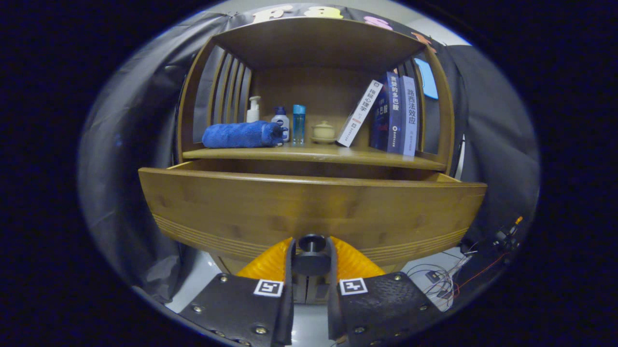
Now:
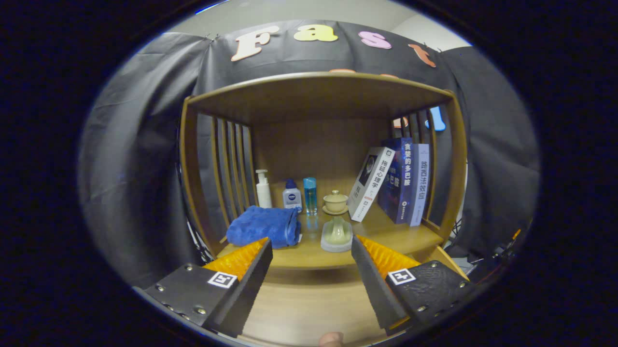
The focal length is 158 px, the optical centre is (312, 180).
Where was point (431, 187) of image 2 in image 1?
[421, 115]
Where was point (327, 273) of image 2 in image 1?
hidden
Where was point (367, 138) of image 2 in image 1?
[361, 85]
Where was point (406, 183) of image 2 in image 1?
[395, 108]
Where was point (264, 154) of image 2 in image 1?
[261, 93]
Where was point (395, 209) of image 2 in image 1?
[386, 136]
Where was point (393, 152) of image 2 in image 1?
[380, 85]
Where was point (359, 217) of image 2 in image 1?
[347, 141]
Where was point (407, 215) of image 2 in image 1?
[399, 142]
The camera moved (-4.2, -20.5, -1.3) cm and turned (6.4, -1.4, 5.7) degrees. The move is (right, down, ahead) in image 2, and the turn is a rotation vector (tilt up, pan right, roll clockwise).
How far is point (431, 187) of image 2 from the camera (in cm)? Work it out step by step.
Same point in image 1: (421, 115)
Lens distortion: too large to triangulate
Estimated depth ≈ 32.3 cm
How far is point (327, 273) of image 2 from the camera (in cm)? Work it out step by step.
Same point in image 1: hidden, so can't triangulate
Estimated depth ≈ 35.6 cm
